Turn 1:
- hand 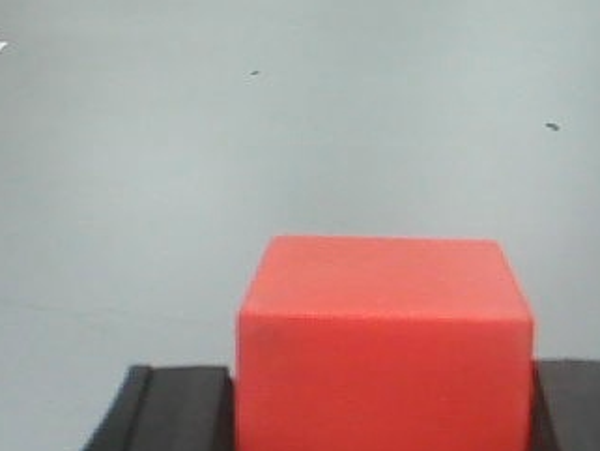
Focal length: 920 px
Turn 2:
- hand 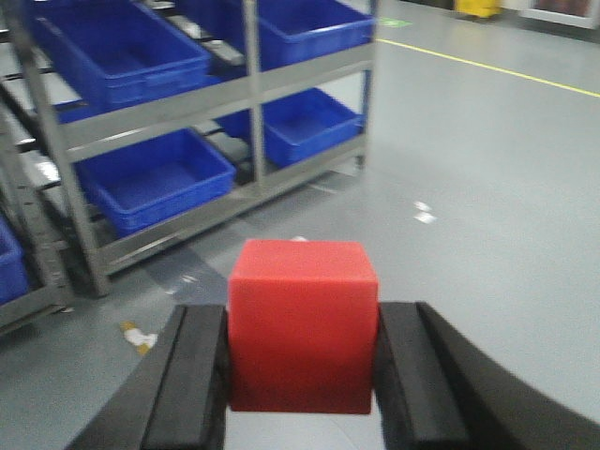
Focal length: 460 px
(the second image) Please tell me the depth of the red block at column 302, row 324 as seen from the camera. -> I'd estimate 11 cm.
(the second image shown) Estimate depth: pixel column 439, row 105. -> 280 cm or so.
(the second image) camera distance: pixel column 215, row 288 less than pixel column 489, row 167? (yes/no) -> yes
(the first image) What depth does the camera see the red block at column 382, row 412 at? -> That's 11 cm.
